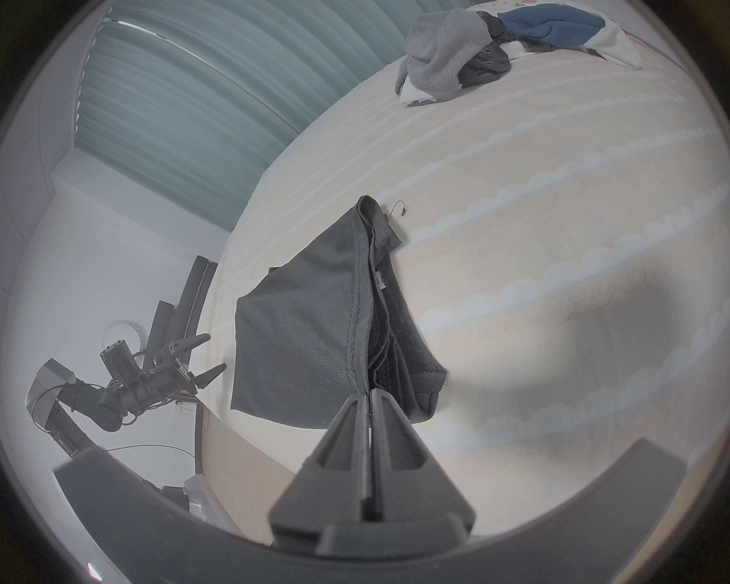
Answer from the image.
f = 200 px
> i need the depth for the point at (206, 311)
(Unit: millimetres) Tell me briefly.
698 mm, roughly.
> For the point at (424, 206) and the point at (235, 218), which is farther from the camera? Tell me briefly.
Probably the point at (235, 218).
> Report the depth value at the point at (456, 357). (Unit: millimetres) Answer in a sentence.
I'd estimate 114 mm.
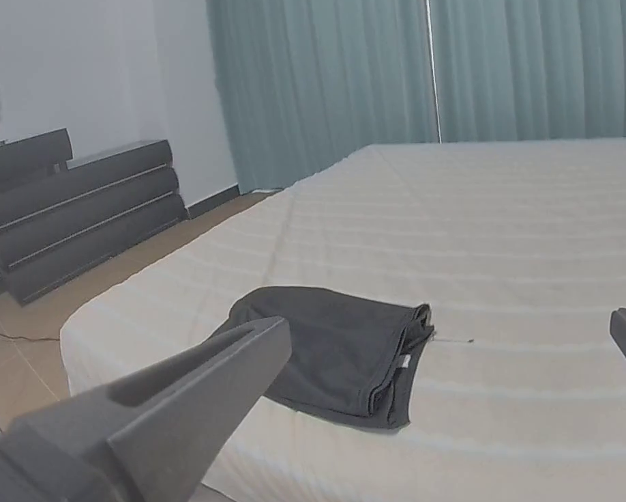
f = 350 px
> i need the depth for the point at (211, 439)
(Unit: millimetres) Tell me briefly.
81 mm, roughly.
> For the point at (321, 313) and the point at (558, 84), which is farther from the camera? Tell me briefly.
Probably the point at (558, 84).
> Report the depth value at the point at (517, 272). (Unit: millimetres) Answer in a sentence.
I'd estimate 544 mm.
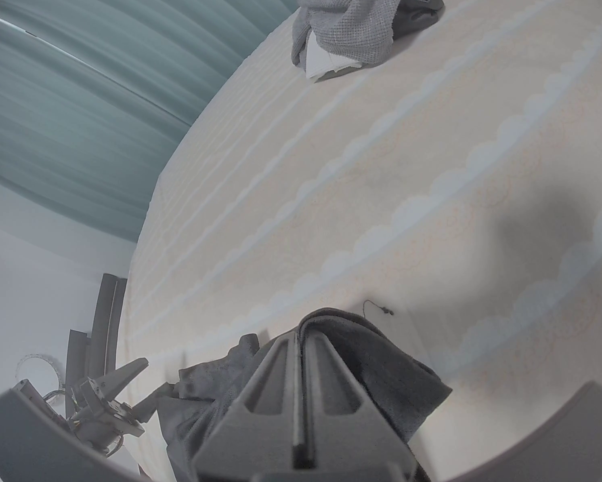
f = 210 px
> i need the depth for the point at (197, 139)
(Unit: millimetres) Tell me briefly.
663 mm, roughly.
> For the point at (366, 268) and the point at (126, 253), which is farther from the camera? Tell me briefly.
Probably the point at (126, 253).
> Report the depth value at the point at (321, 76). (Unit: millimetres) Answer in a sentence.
I'd estimate 218 mm.
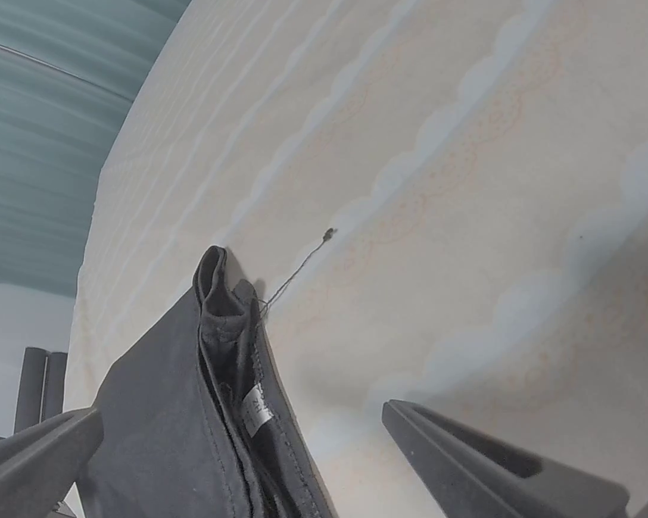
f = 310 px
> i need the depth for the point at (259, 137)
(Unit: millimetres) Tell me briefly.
223 mm, roughly.
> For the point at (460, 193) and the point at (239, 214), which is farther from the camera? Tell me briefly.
Probably the point at (239, 214).
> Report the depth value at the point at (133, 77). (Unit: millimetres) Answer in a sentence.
I'd estimate 1101 mm.
